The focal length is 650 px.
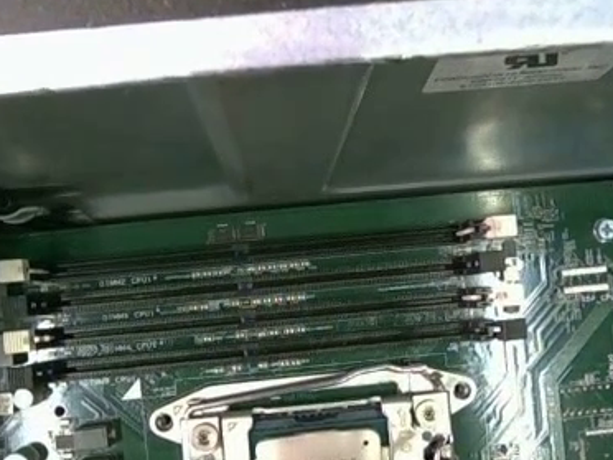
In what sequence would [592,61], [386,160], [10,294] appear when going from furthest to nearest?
1. [10,294]
2. [386,160]
3. [592,61]

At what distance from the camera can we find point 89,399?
198 millimetres

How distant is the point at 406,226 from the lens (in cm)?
20.8

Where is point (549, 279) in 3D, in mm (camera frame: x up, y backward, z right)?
(-16, -209, 78)

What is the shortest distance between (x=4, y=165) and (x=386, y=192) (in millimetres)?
109

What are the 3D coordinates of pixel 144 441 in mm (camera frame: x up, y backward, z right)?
(-66, -198, -51)

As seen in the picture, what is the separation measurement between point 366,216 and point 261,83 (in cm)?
10.9

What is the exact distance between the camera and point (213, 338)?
0.660ft

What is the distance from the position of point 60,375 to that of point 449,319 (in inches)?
4.76

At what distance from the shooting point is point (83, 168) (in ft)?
0.506

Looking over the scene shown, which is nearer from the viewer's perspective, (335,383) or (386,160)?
(386,160)

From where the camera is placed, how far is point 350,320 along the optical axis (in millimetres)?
202

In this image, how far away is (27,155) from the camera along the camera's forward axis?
0.141 m

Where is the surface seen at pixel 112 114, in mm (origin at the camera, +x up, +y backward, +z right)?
(20, -116, -34)

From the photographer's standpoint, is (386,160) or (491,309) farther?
(491,309)

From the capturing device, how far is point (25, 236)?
7.99 inches

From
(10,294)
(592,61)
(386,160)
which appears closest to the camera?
(592,61)

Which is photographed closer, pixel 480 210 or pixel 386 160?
pixel 386 160

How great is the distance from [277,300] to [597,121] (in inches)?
4.10

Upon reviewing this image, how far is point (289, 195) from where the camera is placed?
19.5 cm

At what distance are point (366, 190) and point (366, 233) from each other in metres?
0.014

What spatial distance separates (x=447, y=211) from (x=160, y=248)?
0.091 m

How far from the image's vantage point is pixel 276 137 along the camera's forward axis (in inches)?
5.30
